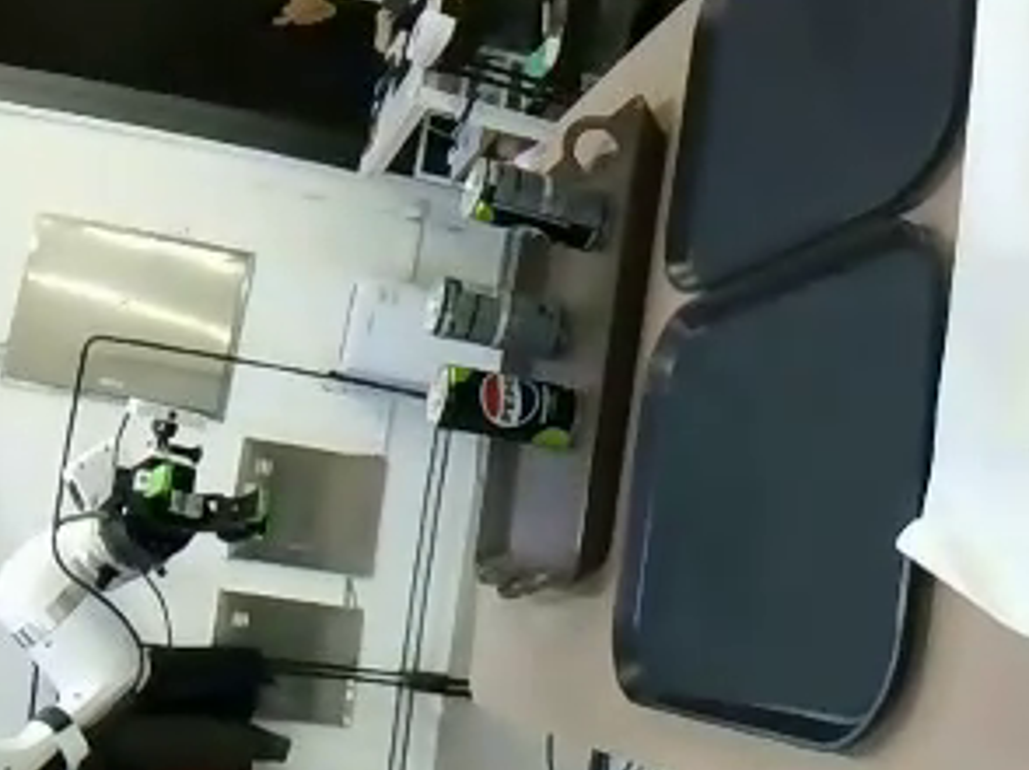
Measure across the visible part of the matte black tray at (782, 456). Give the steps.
Real size: about 26.1 cm
Edge pixels: (751, 730), (802, 257)
Size in the image = sqrt((802 - 751)^2 + (730 - 257)^2) = 476 px
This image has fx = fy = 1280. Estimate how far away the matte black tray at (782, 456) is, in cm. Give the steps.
Distance from the camera = focal length * real size / size in the image = 1280 * 26.1 / 476 = 70.2 cm
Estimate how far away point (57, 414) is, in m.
3.949
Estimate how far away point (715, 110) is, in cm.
83.0
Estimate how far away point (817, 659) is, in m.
0.625
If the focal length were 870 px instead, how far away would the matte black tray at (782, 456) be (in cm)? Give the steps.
Distance from the camera = focal length * real size / size in the image = 870 * 26.1 / 476 = 47.7 cm
